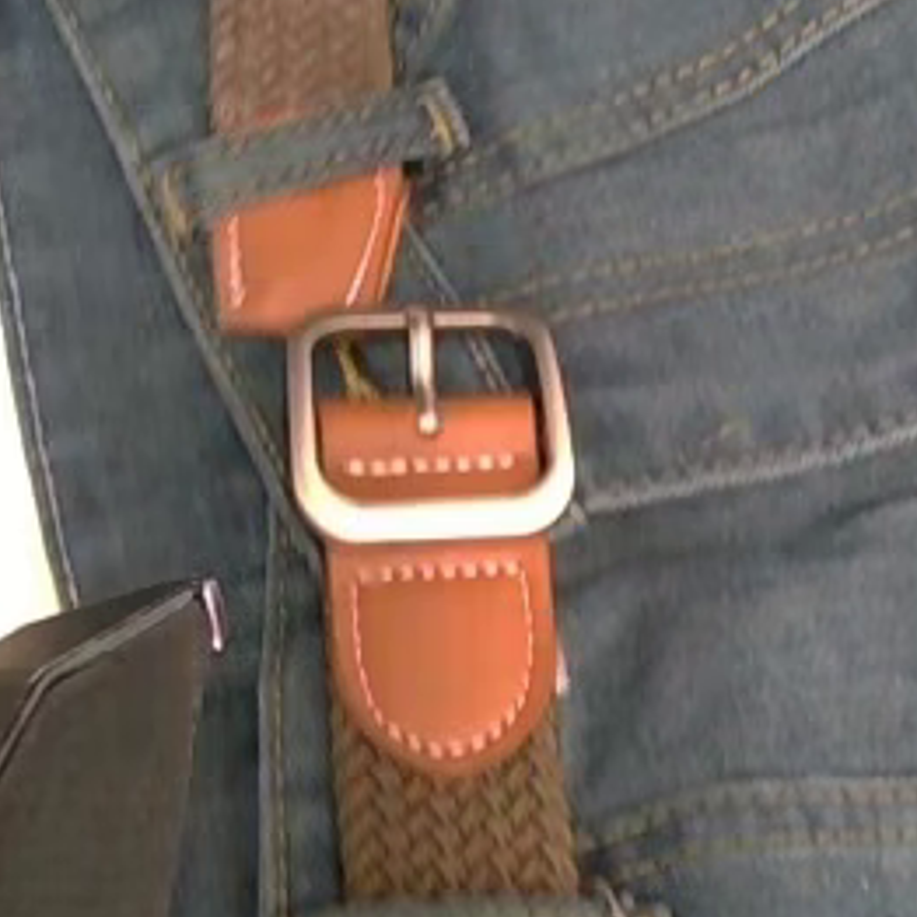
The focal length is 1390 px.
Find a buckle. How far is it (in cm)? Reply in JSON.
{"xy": [526, 512], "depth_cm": 19.3}
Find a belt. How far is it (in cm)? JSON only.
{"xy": [435, 495], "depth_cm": 19.3}
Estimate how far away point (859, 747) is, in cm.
21.8
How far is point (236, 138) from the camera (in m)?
0.223
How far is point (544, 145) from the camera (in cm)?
23.8
